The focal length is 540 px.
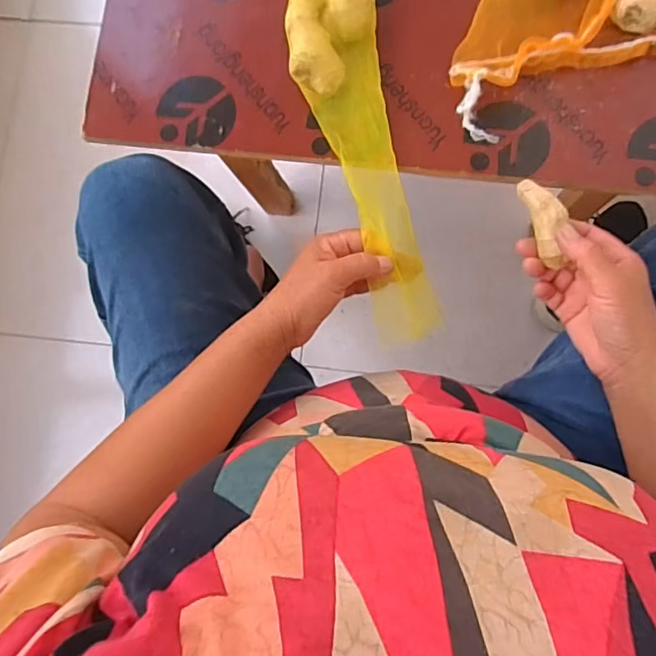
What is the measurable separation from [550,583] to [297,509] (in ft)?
0.354

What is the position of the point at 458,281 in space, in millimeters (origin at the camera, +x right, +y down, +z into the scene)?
(222, -81, 903)

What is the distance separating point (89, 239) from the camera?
0.463 meters

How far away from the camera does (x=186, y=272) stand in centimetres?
45.6

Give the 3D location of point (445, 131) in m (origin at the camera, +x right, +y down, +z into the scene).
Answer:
(0.100, -0.167, 0.444)

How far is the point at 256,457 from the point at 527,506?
132 millimetres

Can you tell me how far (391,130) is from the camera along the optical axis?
0.442 m

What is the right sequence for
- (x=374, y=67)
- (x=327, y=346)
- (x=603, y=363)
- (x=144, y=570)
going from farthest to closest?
(x=327, y=346), (x=374, y=67), (x=603, y=363), (x=144, y=570)

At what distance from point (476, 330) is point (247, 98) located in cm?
57.4

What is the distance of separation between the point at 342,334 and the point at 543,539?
26.52 inches

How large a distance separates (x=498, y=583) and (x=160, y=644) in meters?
0.129

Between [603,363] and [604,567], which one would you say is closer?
[604,567]

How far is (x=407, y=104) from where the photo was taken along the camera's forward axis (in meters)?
0.449

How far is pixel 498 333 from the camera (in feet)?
2.904

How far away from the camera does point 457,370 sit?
895 mm

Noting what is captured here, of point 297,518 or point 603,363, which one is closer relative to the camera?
point 297,518

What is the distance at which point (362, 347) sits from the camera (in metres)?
0.898

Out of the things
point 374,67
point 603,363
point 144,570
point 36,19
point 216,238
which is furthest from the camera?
point 36,19

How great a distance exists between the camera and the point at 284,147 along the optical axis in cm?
46.0

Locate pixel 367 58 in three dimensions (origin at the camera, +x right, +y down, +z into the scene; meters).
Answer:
(0.034, -0.226, 0.439)

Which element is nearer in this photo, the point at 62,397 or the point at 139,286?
the point at 139,286

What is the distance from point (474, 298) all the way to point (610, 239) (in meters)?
0.501

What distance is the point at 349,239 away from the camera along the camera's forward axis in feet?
1.456
